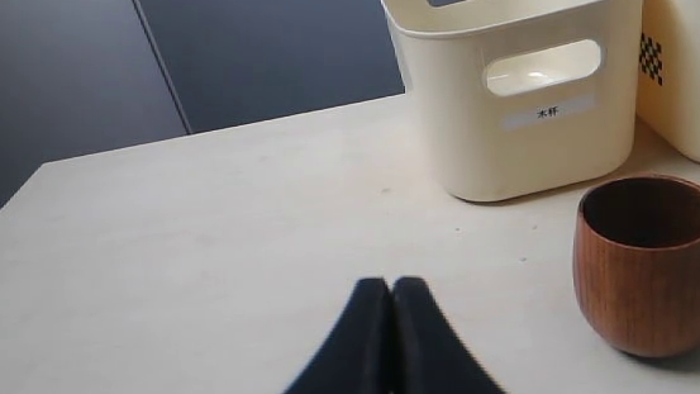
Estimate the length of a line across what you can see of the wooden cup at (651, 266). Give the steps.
True size ≈ 9.9 cm
Edges: (645, 177), (658, 357)
Size in the image = √((658 − 645)² + (357 − 177)²) = 180 px
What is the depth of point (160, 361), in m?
0.423
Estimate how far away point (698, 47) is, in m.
0.458
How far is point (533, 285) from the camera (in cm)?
41.8
